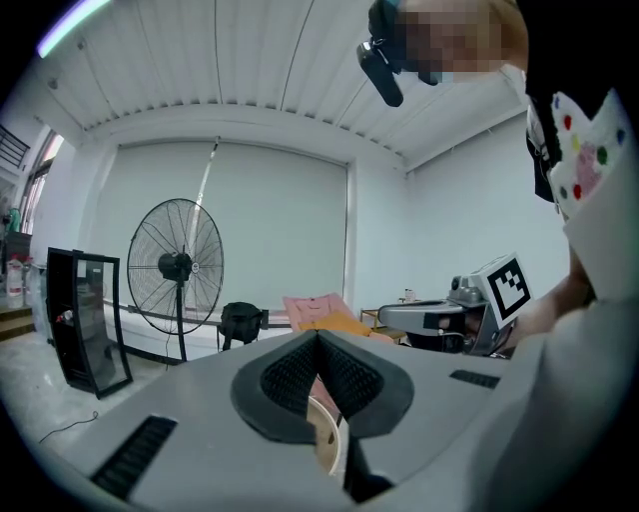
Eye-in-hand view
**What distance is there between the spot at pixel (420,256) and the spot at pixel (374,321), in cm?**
That's roughly 121.5 centimetres.

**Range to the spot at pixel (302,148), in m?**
Looks like 1.686 metres.

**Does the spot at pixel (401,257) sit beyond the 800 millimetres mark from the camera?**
yep

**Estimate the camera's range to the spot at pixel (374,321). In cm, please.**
Roughly 128.8 centimetres from the viewpoint.

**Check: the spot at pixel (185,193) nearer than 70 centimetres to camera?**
nope

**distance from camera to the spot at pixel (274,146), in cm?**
Approximately 161.4 centimetres.

